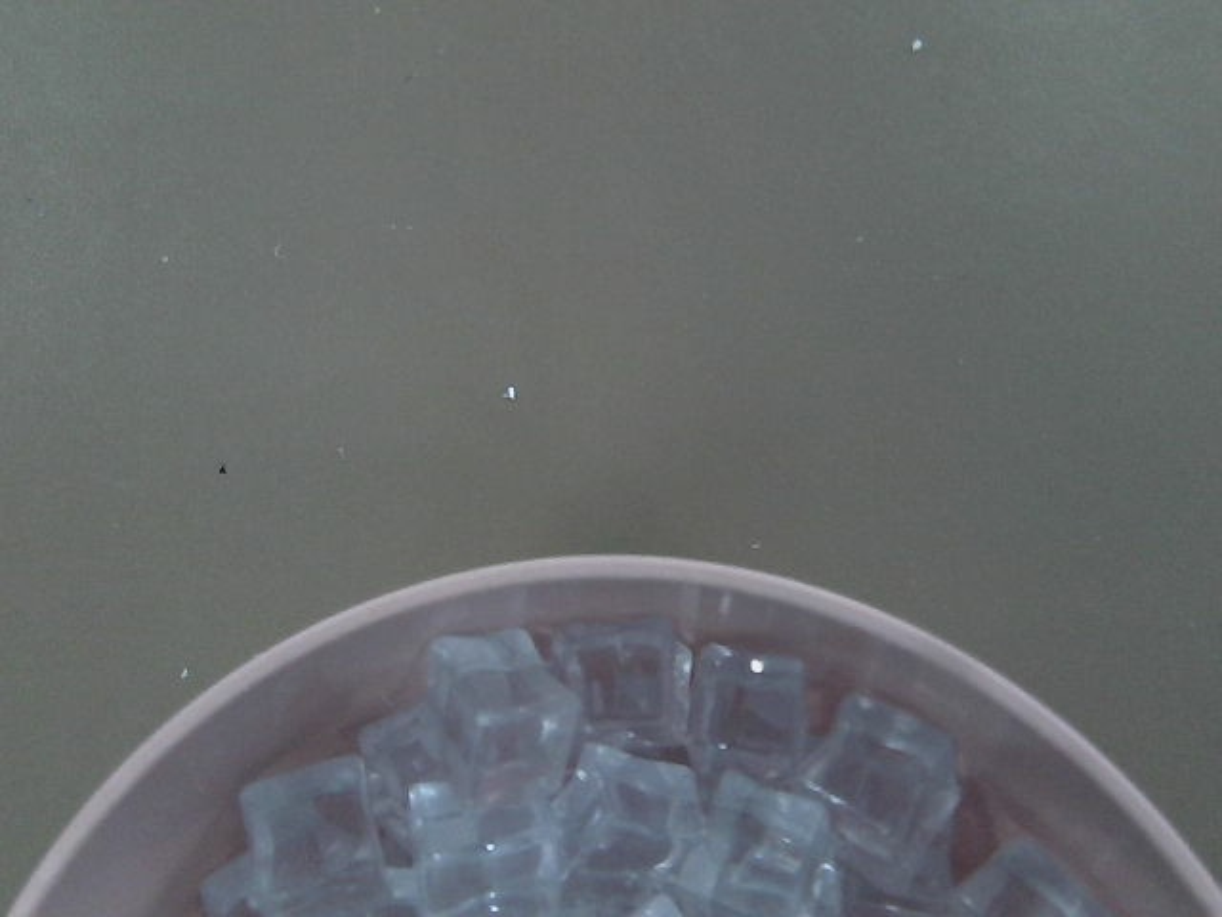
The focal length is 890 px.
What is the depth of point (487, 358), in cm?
24.3
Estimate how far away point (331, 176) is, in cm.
25.5
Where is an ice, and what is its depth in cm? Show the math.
Location: (631, 669)
Endpoints: (619, 626), (628, 750)
Apparent size = sqrt((628 - 619)^2 + (750 - 626)^2) = 124 px
True size: about 2.4 cm
Depth = focal length * true size / apparent size = 890 * 2.4 / 124 = 17.2 cm
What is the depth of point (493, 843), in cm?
15.7
